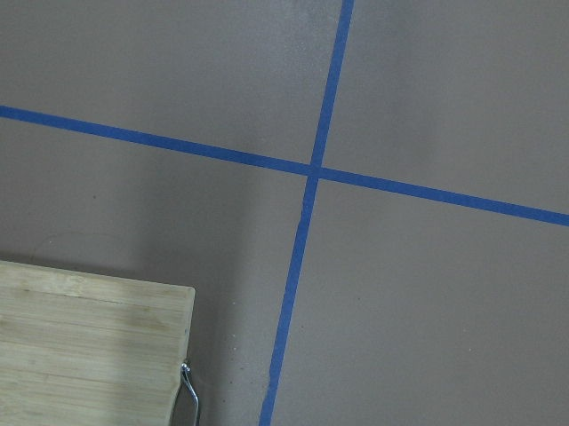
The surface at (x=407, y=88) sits 14 inches from the camera.
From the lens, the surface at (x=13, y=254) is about 14 inches away.
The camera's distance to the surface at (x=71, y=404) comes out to 13 inches.
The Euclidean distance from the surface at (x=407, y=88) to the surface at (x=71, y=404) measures 16 inches.
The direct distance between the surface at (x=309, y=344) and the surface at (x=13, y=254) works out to 11 inches.
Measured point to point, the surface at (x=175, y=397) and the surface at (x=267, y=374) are 3 inches apart.
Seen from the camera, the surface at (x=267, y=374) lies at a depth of 14 inches.
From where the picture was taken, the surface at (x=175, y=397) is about 14 inches away.
